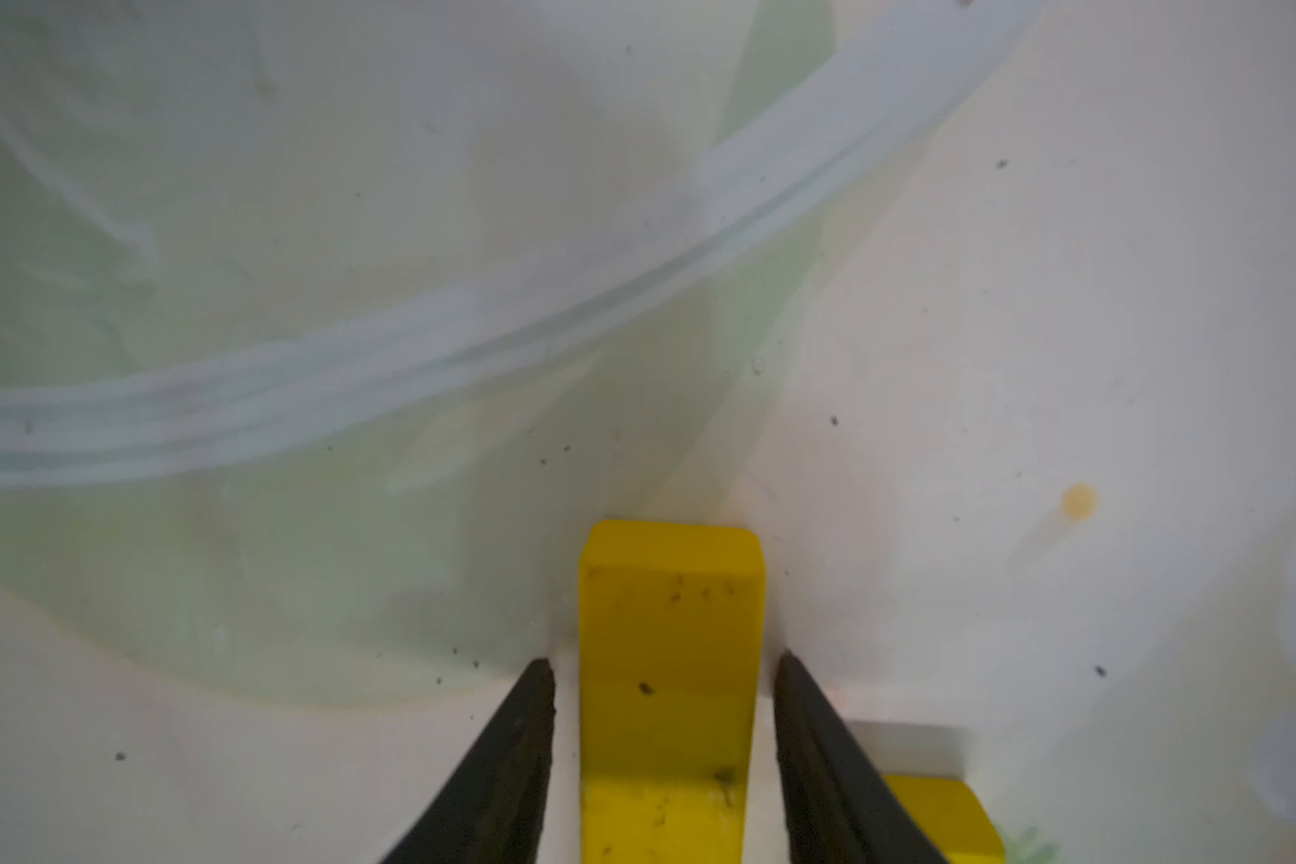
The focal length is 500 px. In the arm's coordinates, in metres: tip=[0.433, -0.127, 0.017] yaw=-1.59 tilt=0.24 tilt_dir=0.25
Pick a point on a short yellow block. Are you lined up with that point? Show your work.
Short yellow block: pixel (671, 630)
Going straight down, the gripper lands at: (669, 687)
Error right in the image ≈ 0.002 m
Error up in the image ≈ 0.021 m
Image right, in the arm's axes = (cos(yaw), sin(yaw)) = (cos(-1.59), sin(-1.59)) = (-0.019, -1.000)
Image up, in the arm's axes = (-sin(yaw), cos(yaw)) = (1.000, -0.019)
Move = error right × image right + error up × image up = 0.002 × (-0.019, -1.000) + 0.021 × (1.000, -0.019) = (0.021, -0.002) m
Goal = tip + move = (0.433, -0.127) + (0.021, -0.002) = (0.454, -0.129) m
Distance to move = √(0.021² + (-0.002)²) = 0.021 m
Lined up (within 0.02 m)? 0.021 ≥ 0.02, so no
